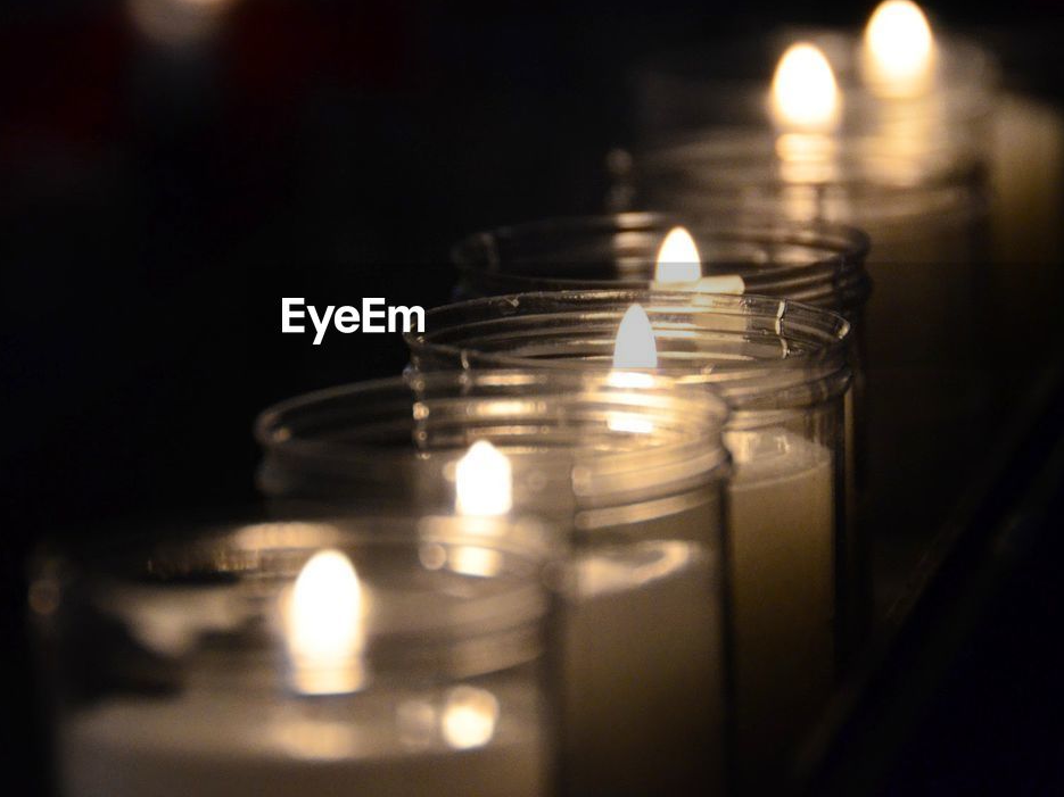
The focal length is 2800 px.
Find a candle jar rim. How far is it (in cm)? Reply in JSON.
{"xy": [253, 575], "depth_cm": 29.3}
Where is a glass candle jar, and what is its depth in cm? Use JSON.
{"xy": [900, 268], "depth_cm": 45.3}
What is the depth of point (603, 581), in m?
0.318
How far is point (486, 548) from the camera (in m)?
0.286
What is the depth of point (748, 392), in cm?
34.6
